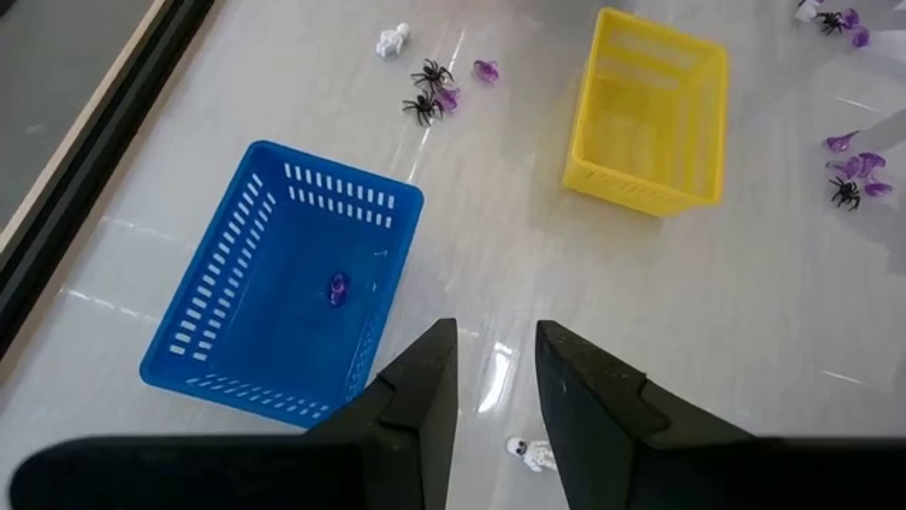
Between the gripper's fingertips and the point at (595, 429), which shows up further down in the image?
the point at (595, 429)
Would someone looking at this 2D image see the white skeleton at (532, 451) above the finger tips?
no
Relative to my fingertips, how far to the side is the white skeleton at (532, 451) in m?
0.040 m to the right
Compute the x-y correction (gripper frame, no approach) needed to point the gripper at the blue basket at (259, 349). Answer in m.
0.140 m to the left / 0.101 m down
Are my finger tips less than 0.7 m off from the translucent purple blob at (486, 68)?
yes
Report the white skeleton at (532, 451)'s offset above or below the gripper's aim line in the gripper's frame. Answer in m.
0.167 m down
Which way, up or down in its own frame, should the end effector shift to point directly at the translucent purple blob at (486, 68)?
up
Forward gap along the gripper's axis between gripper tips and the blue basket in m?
0.164 m
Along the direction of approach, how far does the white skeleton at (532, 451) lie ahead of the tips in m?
0.145 m
